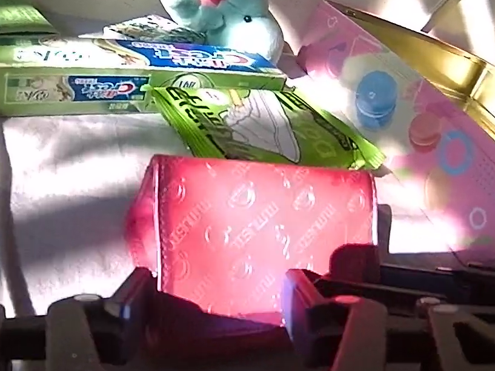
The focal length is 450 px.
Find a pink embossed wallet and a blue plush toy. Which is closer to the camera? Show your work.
Pink embossed wallet: pixel (257, 221), depth ≈ 15.4 cm
Blue plush toy: pixel (227, 6), depth ≈ 32.9 cm
Comparison: 15.4 < 32.9
Closer to the camera: pink embossed wallet
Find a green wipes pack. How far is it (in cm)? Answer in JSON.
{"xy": [263, 130], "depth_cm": 24.5}
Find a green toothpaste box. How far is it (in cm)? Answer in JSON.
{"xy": [130, 76], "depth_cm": 24.6}
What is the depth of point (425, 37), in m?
0.480
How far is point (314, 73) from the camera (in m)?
0.411
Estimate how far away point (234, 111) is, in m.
0.250
